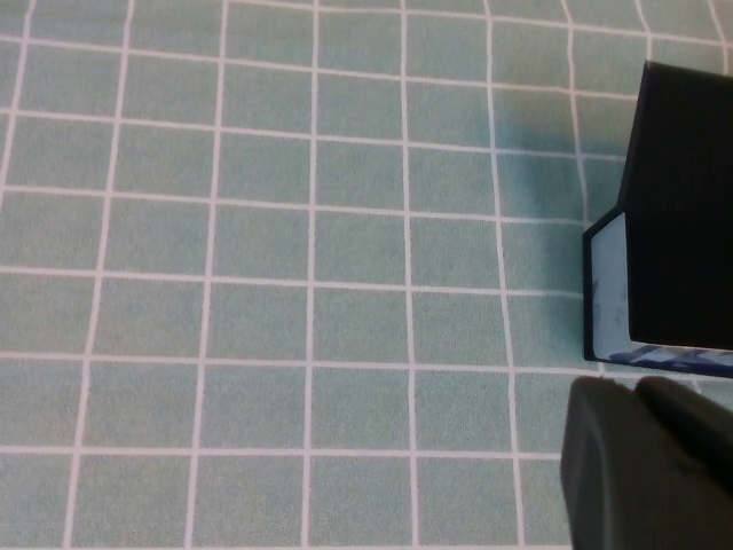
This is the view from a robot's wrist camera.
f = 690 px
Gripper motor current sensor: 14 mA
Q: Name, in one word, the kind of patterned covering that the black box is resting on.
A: Cloth
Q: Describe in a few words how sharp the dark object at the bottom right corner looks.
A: Somewhat blurry
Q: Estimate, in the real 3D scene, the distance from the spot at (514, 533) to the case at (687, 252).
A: ~15.0 cm
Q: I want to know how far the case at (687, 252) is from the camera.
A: About 31.9 cm from the camera.
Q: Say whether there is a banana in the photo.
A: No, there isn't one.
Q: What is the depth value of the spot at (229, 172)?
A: About 34.9 cm from the camera.
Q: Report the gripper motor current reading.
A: 14 mA
